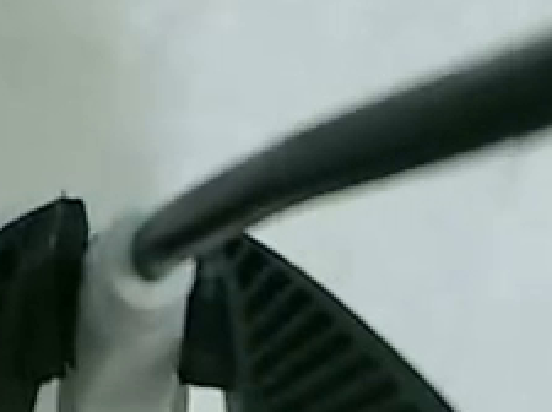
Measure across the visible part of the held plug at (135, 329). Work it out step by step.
Physical size ≈ 1.2 cm
Opposite edges: (76, 326), (181, 332)
Size in the image = sqrt((181 - 76)^2 + (332 - 326)^2) = 105 px
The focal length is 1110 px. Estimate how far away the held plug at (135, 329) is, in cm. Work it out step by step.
Distance from the camera = focal length * physical size / size in the image = 1110 * 1.2 / 105 = 12.7 cm
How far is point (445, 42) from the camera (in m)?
0.153
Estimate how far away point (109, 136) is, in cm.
15.2
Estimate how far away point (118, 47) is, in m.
0.152
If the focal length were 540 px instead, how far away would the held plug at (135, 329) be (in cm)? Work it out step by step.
Distance from the camera = focal length * physical size / size in the image = 540 * 1.2 / 105 = 6.2 cm
